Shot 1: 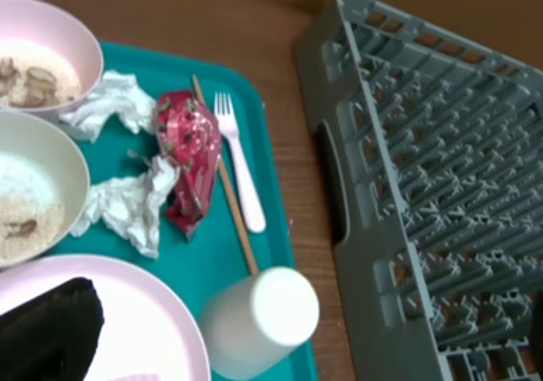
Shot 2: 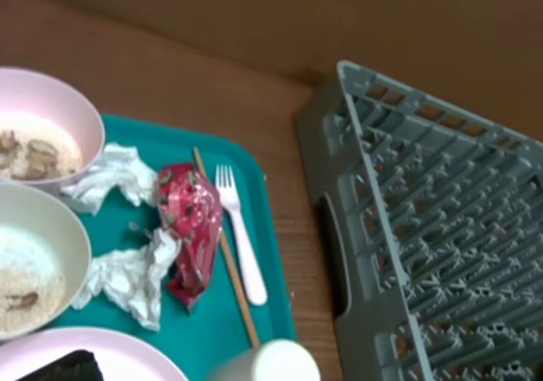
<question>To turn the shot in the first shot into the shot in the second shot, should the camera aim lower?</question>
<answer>no</answer>
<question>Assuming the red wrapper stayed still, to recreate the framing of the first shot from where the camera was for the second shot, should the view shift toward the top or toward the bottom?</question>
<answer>toward the bottom</answer>
